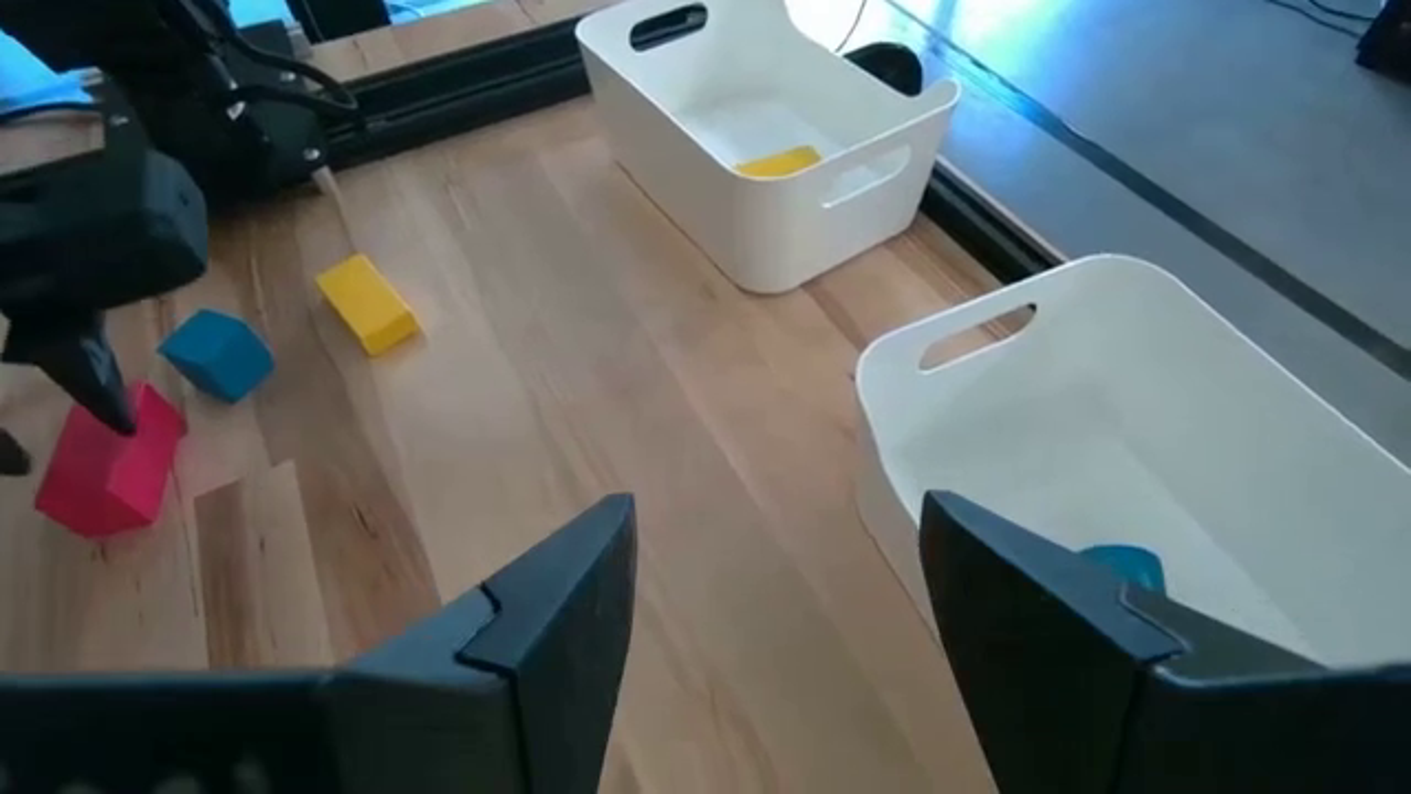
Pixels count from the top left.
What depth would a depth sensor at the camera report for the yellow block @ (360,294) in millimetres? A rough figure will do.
Around 382 mm.
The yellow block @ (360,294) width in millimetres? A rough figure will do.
Around 29 mm.
